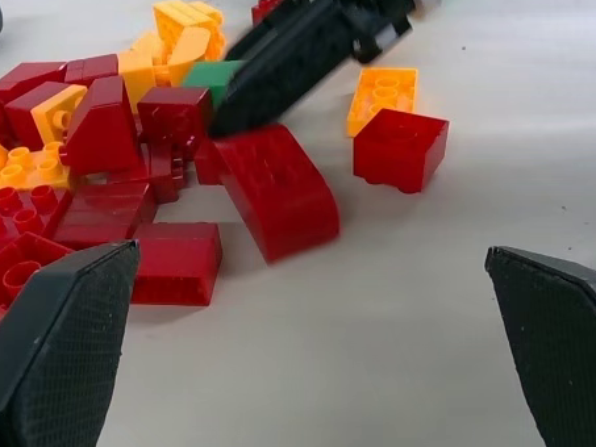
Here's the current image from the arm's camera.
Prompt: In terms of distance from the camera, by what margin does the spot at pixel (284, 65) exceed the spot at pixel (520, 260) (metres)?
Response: 0.131 metres

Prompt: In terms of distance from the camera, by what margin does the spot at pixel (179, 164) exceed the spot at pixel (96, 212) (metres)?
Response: 0.037 metres

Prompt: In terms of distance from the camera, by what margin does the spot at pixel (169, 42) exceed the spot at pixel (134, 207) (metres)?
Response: 0.126 metres

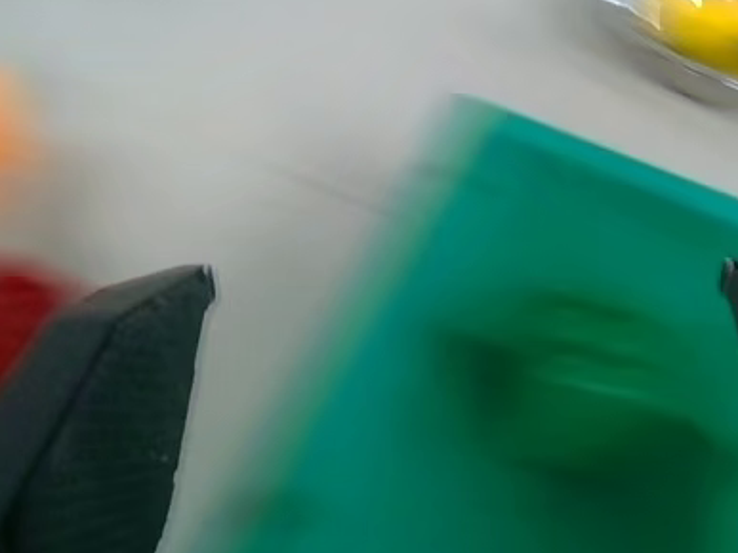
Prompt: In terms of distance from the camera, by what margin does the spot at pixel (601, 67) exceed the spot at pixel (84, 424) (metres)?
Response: 0.319 metres

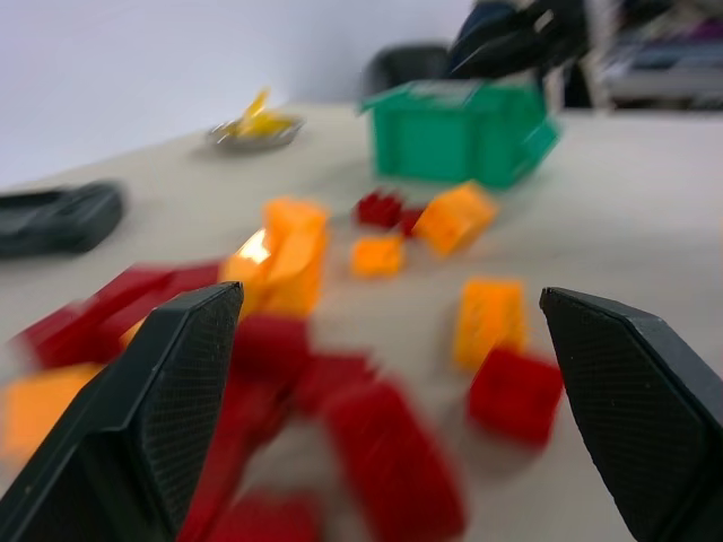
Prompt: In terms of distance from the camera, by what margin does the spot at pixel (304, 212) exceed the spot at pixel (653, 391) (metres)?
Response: 0.239 metres

